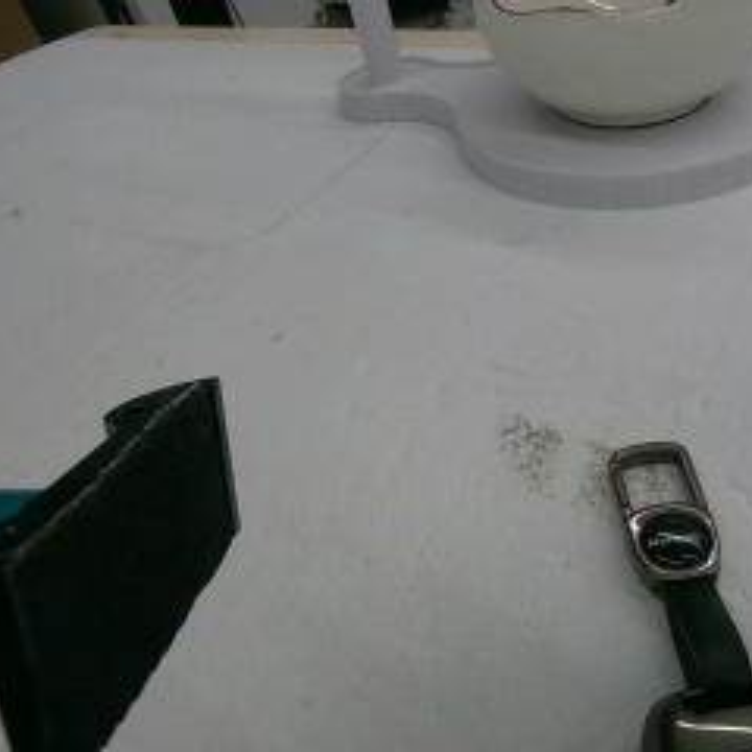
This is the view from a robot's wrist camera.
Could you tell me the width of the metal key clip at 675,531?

0.019 m

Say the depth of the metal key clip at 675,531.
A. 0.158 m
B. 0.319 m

A

